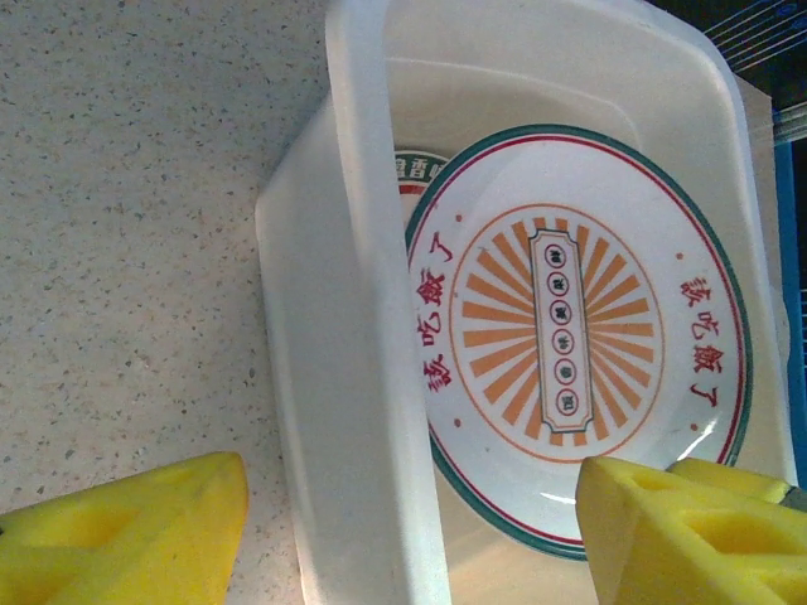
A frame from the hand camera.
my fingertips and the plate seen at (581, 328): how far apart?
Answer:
14.5 centimetres in a straight line.
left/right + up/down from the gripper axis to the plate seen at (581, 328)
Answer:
The alignment correction needed for the plate seen at (581, 328) in the tool frame is 7.5 centimetres right and 3.5 centimetres down.
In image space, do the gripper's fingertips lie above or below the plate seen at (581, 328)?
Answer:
The gripper's fingertips appear below the plate seen at (581, 328) in the photo.
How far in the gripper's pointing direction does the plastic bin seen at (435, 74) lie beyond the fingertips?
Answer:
The plastic bin seen at (435, 74) is 17.4 centimetres ahead.
